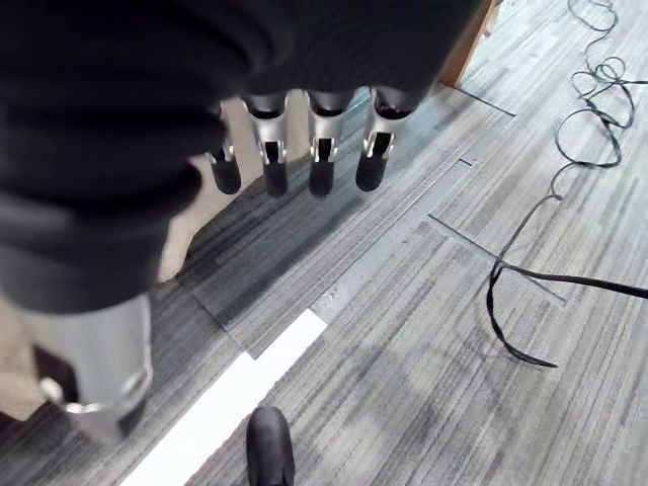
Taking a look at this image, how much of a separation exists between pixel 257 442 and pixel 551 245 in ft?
2.281

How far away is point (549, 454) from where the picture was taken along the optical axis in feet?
1.653

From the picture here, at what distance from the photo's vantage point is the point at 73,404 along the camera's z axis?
0.092 metres

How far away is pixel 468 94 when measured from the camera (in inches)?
35.62

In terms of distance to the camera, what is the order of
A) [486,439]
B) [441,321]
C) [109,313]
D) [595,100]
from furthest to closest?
[595,100] → [441,321] → [486,439] → [109,313]

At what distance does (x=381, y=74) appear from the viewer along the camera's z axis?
3.09 inches

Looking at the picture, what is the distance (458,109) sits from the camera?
2.873 ft

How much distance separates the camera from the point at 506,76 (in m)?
0.951

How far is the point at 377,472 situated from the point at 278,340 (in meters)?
0.257

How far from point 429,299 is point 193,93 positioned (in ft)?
2.024

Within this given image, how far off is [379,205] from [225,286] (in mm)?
380

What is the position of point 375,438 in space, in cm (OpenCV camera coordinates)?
(9.3, 28.5, 51.0)

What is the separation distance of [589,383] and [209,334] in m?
0.677

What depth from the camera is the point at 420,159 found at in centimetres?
78.7

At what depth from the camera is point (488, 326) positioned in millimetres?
597

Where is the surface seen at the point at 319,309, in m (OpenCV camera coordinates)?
(0.005, 0.092, 0.604)

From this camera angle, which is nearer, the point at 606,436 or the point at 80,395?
the point at 80,395

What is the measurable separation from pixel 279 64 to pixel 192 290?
1.960 feet

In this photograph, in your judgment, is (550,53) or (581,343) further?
(550,53)

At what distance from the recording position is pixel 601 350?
0.579 metres

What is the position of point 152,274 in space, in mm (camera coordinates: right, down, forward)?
(-42, 3, 82)

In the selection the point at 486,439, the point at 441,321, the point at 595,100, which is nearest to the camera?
the point at 486,439

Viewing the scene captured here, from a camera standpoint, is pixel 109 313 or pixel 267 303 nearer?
pixel 109 313
